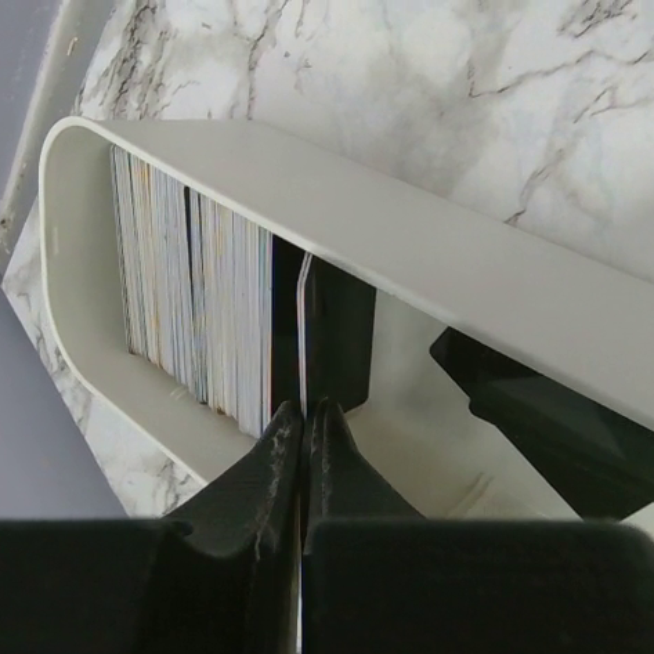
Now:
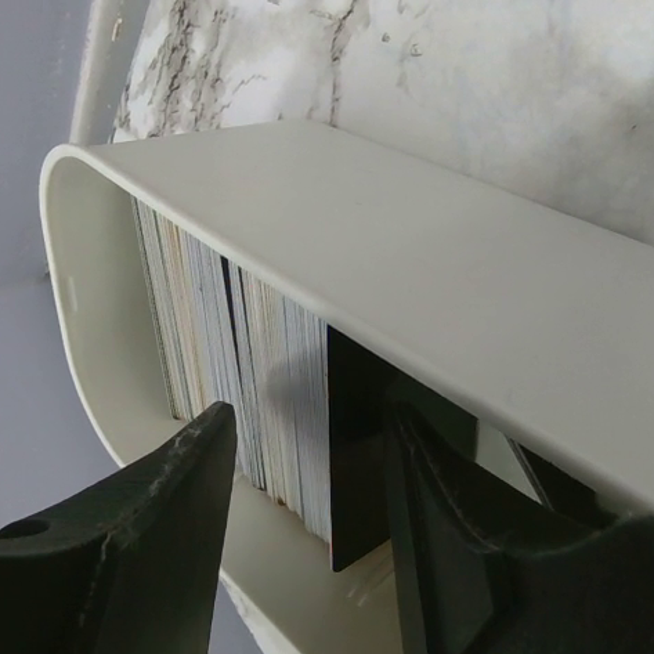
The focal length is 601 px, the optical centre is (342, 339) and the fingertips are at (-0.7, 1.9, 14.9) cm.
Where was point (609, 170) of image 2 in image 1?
[429, 142]
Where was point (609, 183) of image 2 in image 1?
[430, 151]
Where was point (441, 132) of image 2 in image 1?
[325, 120]
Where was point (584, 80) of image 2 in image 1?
[411, 84]
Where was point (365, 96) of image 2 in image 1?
[272, 96]
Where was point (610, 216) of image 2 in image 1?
[432, 173]
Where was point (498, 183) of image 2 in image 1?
[361, 157]
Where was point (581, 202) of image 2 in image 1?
[415, 165]
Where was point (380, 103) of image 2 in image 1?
[283, 101]
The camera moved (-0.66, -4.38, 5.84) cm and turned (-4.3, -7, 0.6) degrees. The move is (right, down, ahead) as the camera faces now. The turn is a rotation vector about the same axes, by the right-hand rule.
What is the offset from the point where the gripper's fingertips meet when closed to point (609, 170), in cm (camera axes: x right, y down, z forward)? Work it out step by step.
Match in image 1: (429, 142)
Lens distortion: small
With the camera's turn undone = (429, 142) rotated by (4.3, 7, -0.6) degrees = (507, 83)
Disparity in x = 507 - 609 = -102 px
Pixels from centre = 507 - 342 = 165 px
Depth = (focal length * move right - pixels from centre * move ahead) / disparity = (601 * (-0.66) - 165 * 5.84) / (-102) = (-396.66 - 963.6) / (-102) = -1360.26 / (-102) = 13.3 cm
Right of the camera = (x - centre x) * depth / focal length = (609 - 342) * 13.3 / 601 = 5.9 cm
Down from the camera = (y - centre y) * depth / focal length = (170 - 339) * 13.3 / 601 = -3.7 cm
From the fingertips = (right, down, depth) - fingertips = (5.9, -3.7, 13.3) - (-0.7, 1.9, 14.9) = (6.6, -5.6, -1.6) cm
Would the fingertips close on that exact spot? no
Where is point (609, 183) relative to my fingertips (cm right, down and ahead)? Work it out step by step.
Match in image 1: (430, 151)
Lens distortion: small
With the camera's turn undone = (430, 151) rotated by (4.3, 7, -0.6) degrees = (508, 93)
Disparity in x = 508 - 609 = -101 px
Pixels from centre = 508 - 342 = 166 px
Depth = (focal length * move right - pixels from centre * move ahead) / disparity = (601 * (-0.66) - 166 * 5.84) / (-101) = (-396.66 - 969.44) / (-101) = -1366.1 / (-101) = 13.5 cm
Right of the camera = (x - centre x) * depth / focal length = (609 - 342) * 13.5 / 601 = 6.0 cm
Down from the camera = (y - centre y) * depth / focal length = (183 - 339) * 13.5 / 601 = -3.5 cm
From the fingertips = (right, down, depth) - fingertips = (6.0, -3.5, 13.5) - (-0.7, 1.9, 14.9) = (6.7, -5.4, -1.4) cm
Would the fingertips close on that exact spot? no
